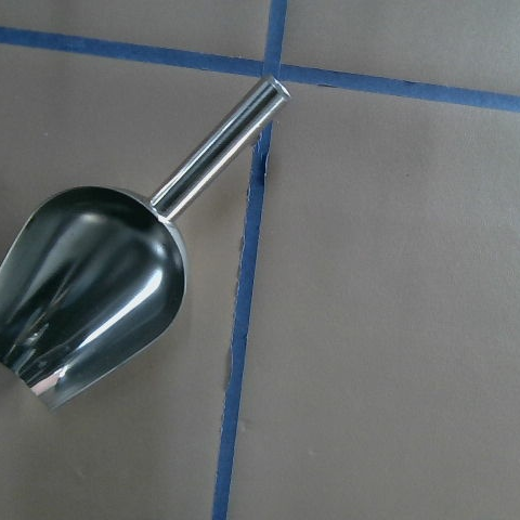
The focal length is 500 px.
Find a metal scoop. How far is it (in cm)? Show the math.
Location: (89, 286)
Edges: (13, 371), (264, 78)
Apparent span = √((264 - 13)² + (371 - 78)²) = 386 px
True span ≈ 23.0 cm
Depth = focal length · true span / apparent span = 500 · 23.0 / 386 = 29.8 cm
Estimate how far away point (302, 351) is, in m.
0.328
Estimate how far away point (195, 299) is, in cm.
32.2
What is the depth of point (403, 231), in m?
0.325
